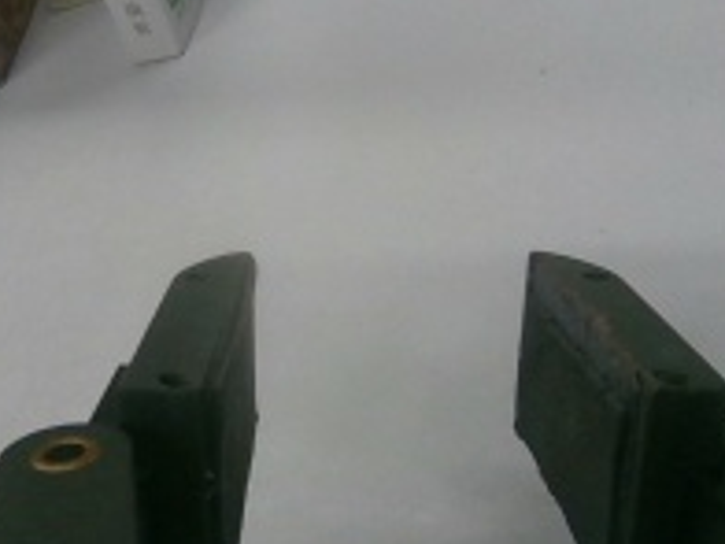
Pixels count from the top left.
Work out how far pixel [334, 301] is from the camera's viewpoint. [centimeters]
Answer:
16.1 centimeters, roughly.
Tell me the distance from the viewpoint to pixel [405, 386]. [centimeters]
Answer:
I'd say 14.4 centimeters.
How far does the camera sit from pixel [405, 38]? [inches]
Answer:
Looks like 8.4 inches.
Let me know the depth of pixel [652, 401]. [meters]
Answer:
Pixel [652, 401] sits about 0.070 meters away.
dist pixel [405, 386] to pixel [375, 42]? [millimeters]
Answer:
~109 millimeters
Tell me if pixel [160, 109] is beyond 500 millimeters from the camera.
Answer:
Nope
